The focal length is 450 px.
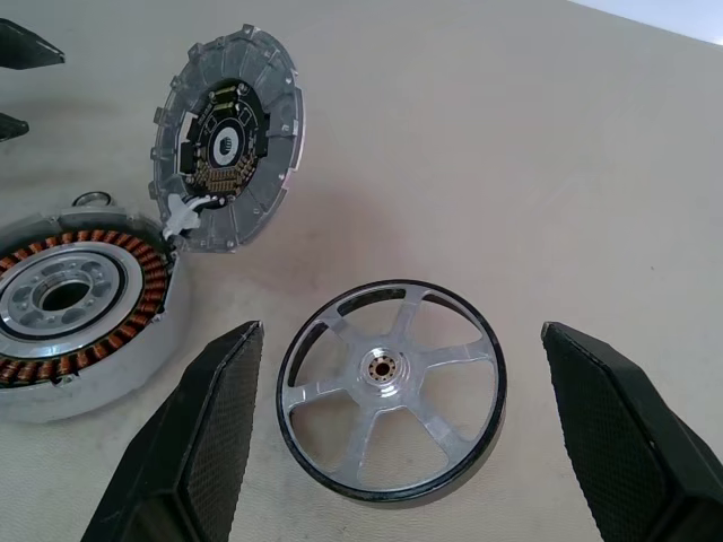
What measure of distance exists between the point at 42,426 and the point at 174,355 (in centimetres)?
5.0

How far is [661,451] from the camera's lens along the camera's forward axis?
0.210 feet

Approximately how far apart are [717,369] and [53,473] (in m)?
0.27

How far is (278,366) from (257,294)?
1.64 inches

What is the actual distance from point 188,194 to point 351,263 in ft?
0.27

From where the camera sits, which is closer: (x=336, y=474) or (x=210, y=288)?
(x=336, y=474)

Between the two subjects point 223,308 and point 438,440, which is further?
point 223,308

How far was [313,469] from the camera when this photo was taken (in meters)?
0.14

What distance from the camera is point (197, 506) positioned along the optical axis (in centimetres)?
6.4

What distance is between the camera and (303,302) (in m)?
0.20

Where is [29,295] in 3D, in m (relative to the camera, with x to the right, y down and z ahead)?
(-0.127, 0.009, 0.173)

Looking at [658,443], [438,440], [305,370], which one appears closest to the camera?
[658,443]

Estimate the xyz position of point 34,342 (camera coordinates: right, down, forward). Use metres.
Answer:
(-0.116, 0.026, 0.159)

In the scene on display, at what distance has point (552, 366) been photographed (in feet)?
0.33

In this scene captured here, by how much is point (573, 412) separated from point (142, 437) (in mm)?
80

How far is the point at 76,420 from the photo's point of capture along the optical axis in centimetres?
16.2

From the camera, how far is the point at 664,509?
0.204ft

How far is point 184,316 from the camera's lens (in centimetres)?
19.1

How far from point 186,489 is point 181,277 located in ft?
0.46

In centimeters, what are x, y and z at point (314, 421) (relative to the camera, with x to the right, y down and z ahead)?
(-1.4, 5.5, 16.1)

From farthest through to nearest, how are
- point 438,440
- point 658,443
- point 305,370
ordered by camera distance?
point 305,370 > point 438,440 > point 658,443

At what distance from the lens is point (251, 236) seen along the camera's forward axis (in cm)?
16.3
